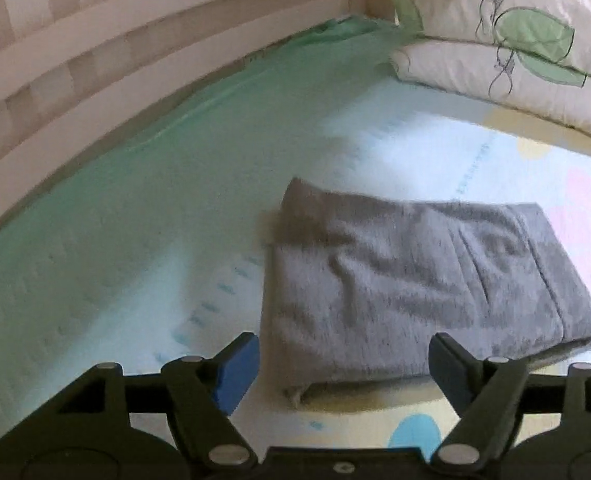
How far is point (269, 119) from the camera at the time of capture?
47.3cm

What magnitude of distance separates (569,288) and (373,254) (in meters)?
0.159

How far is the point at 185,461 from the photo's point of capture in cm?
5.7

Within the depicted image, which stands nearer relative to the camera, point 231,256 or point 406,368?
point 406,368

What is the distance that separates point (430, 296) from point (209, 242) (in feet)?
0.611

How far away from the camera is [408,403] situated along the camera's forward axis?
0.211 metres

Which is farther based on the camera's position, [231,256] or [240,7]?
[240,7]

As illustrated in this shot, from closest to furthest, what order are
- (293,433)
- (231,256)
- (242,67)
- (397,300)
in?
(293,433) < (397,300) < (231,256) < (242,67)

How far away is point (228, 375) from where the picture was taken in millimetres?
100

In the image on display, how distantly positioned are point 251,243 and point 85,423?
10.25 inches

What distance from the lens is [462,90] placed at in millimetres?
538

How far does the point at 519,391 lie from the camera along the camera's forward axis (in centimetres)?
7.1

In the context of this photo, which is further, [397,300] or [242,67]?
[242,67]

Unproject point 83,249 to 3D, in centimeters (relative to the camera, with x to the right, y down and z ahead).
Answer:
(-21.3, 0.9, 34.6)

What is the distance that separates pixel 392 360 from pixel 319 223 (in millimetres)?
134

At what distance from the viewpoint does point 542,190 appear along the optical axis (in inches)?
12.82

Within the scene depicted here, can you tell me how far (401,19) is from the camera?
558mm

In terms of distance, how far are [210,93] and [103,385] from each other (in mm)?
553

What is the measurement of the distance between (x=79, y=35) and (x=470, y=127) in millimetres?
520

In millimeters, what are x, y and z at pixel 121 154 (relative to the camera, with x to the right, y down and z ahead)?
(-231, -111, 465)

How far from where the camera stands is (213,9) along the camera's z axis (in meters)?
0.569

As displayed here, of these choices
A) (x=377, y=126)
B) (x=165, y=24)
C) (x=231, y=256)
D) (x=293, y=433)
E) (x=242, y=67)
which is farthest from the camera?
(x=242, y=67)

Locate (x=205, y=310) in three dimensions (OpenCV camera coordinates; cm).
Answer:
(-6.7, 5.1, 27.8)
